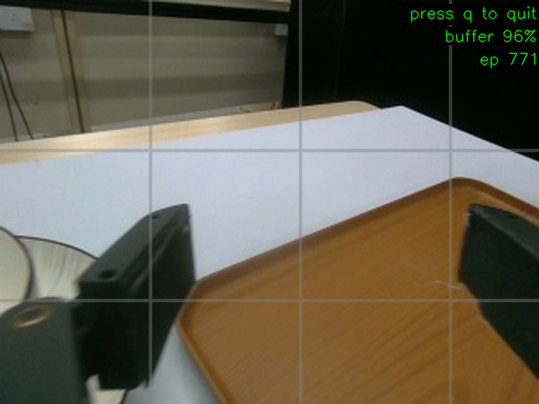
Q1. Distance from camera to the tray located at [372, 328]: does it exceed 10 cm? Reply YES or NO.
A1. YES

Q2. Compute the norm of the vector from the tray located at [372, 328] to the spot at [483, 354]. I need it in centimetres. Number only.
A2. 7.1

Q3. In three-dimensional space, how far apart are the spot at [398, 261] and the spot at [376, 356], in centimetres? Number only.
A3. 9.6

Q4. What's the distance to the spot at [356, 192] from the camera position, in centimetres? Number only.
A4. 38.4

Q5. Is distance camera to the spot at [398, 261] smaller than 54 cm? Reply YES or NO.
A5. YES

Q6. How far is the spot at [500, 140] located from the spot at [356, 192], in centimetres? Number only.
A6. 101.0

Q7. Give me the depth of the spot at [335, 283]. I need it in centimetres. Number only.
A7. 26.0

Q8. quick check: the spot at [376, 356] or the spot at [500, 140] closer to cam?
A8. spot at [376, 356]

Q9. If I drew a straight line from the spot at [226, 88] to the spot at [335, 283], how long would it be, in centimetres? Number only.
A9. 160.3

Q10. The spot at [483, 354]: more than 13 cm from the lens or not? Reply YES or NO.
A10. YES

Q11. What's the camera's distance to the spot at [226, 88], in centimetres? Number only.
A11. 172.9

